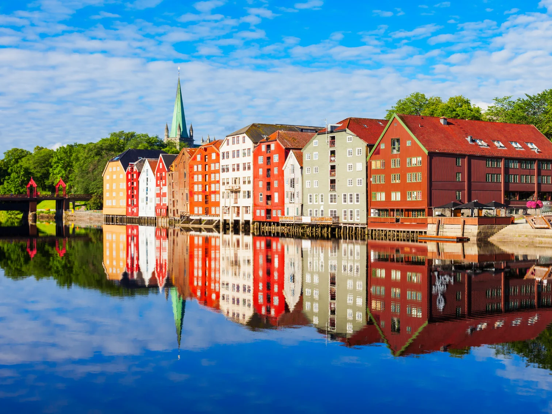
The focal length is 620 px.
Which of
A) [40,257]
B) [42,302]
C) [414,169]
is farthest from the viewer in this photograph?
[414,169]

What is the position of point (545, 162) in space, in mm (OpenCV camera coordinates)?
(32501, -5403, 73313)

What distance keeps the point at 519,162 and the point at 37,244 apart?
55482 mm

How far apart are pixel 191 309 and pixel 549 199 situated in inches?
2420

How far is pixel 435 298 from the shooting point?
2742cm

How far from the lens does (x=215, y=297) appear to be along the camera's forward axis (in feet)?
98.8

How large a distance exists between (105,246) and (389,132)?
34.4 m

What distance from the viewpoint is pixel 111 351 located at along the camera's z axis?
19.6 m

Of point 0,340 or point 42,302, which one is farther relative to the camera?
point 42,302

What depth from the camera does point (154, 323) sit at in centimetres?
2397

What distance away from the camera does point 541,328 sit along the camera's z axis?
2129cm

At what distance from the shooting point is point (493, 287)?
30.2m

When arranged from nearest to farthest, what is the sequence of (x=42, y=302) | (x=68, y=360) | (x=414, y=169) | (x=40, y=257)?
(x=68, y=360), (x=42, y=302), (x=40, y=257), (x=414, y=169)

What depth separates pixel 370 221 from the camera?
2897 inches

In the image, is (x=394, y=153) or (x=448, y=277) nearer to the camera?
(x=448, y=277)

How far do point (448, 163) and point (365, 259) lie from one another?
1063 inches

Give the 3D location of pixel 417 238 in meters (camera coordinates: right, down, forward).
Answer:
(14.92, 3.35, 64.88)

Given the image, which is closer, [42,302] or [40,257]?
[42,302]

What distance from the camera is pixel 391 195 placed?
71624 mm

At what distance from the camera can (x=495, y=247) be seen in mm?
53837

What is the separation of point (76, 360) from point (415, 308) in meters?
13.4

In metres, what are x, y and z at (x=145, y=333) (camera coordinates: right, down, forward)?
(-4.64, 4.53, 22.31)

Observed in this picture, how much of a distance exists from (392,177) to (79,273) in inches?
1606
